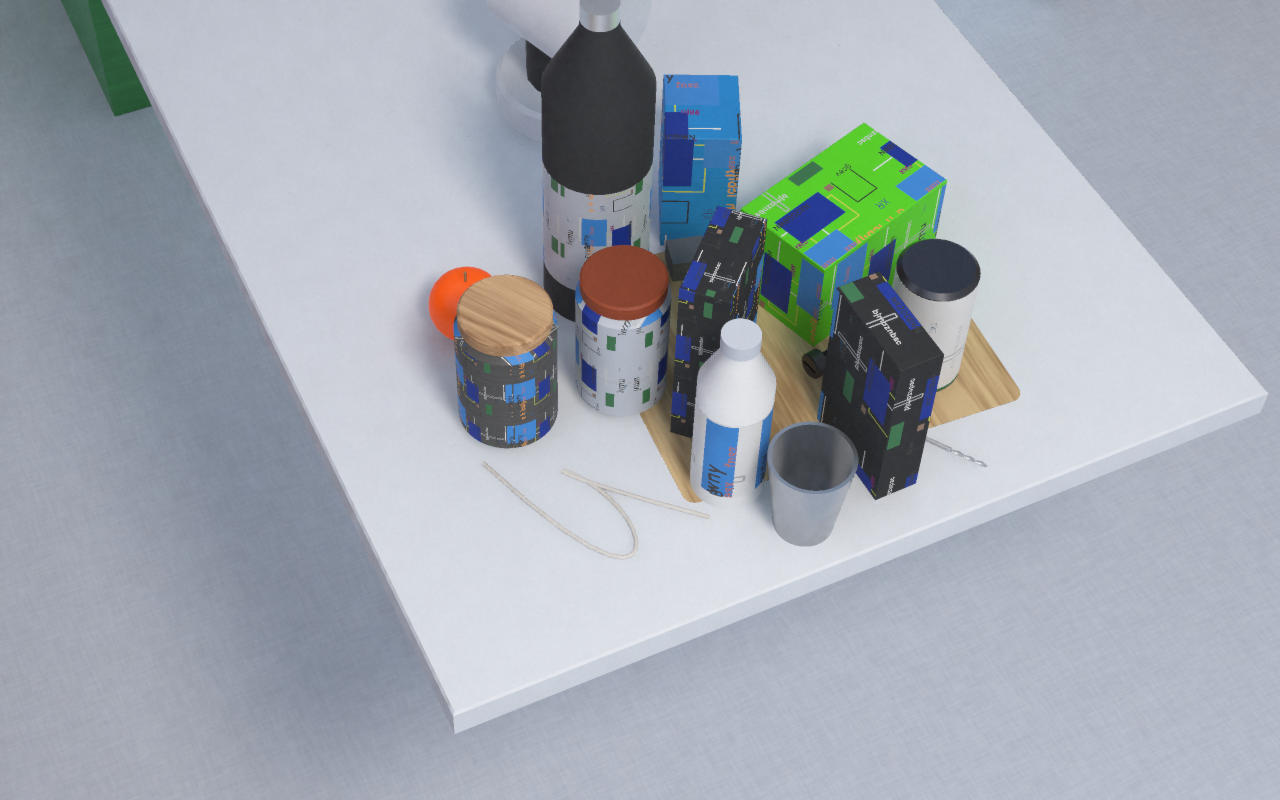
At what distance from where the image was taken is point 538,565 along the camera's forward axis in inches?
62.24

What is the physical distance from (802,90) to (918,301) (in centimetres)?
38.1

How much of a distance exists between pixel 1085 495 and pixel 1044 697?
297mm

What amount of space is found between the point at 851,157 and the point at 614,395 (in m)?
0.292

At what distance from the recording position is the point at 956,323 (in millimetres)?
1630

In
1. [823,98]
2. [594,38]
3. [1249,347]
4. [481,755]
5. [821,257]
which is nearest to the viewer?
[594,38]

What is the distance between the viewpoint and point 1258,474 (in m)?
2.552

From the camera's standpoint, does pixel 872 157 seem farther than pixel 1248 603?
No

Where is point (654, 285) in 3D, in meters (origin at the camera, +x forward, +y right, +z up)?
(1.586, 0.011, 0.087)

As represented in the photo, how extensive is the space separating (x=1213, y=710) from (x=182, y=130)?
1.302 m

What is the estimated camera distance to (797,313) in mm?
1714

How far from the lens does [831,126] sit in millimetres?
1892

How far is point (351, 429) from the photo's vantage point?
1658 mm

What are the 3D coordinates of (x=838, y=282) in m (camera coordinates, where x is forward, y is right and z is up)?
(1.683, 0.161, 0.095)

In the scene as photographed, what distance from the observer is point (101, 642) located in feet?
7.727

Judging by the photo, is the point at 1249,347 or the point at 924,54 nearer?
the point at 924,54

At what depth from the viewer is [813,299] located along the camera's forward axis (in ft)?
5.529

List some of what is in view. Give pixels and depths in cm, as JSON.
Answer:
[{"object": "block", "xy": [680, 255], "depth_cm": 175.6}, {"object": "box", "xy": [879, 382], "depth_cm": 154.3}]
